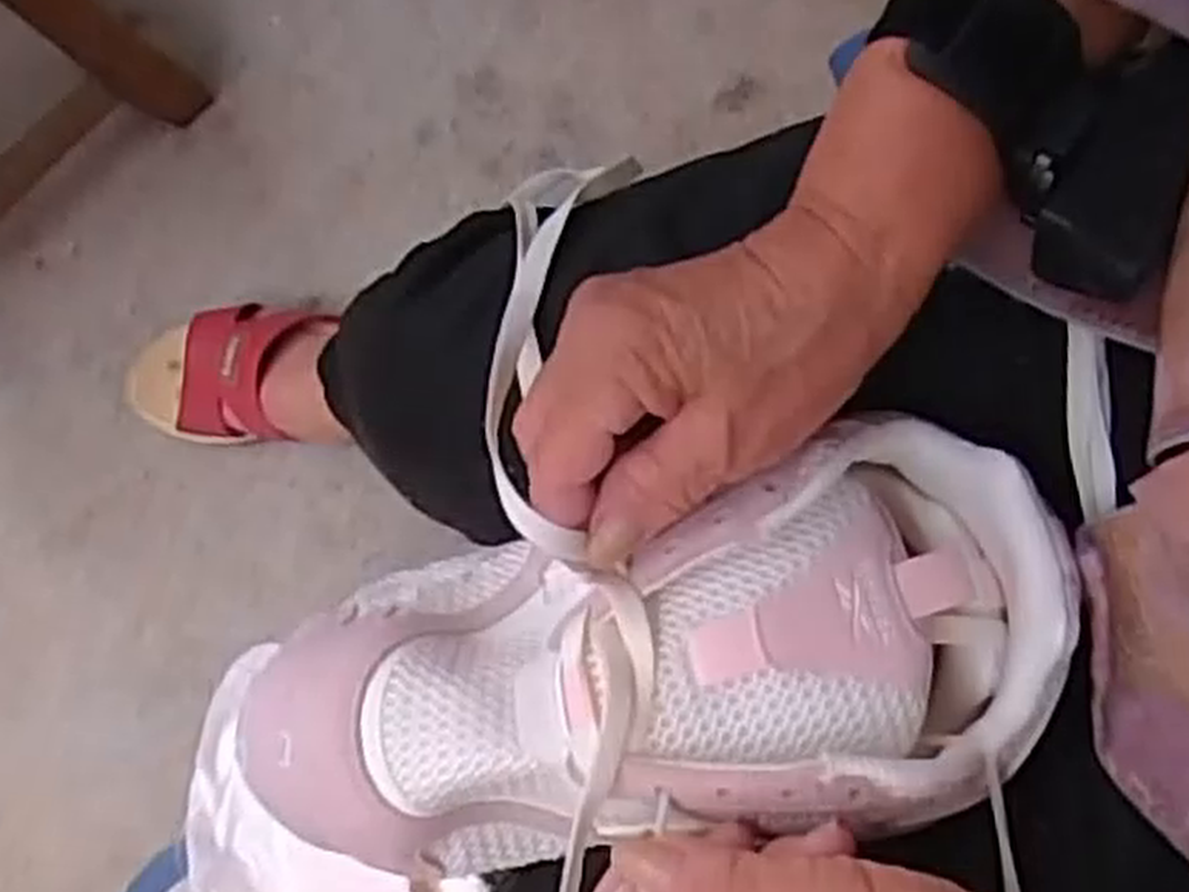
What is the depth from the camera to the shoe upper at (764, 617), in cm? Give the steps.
Opposite edges: (276, 818), (1072, 552)
Actual span parallel to the image plane: about 23.5 cm
Apparent span = sqrt((1072 - 276)^2 + (818 - 552)^2) = 839 px
Focal length: about 1170 px
Distance from the camera = focal length * actual span / apparent span = 1170 * 23.5 / 839 = 32.8 cm
